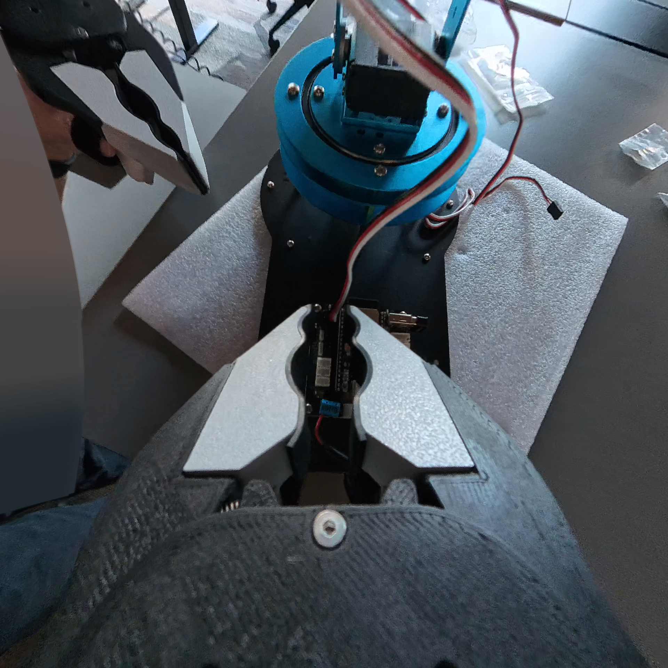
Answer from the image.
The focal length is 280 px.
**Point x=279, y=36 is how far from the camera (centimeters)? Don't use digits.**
one hundred eighty-four centimetres

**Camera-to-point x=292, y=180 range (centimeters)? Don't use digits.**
seventeen centimetres

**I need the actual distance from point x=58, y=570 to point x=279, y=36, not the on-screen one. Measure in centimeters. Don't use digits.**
two hundred seventy-one centimetres

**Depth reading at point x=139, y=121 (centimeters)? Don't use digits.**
nineteen centimetres

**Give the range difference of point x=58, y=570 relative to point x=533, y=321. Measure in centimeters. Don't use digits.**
twenty centimetres

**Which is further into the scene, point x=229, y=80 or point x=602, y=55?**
point x=229, y=80

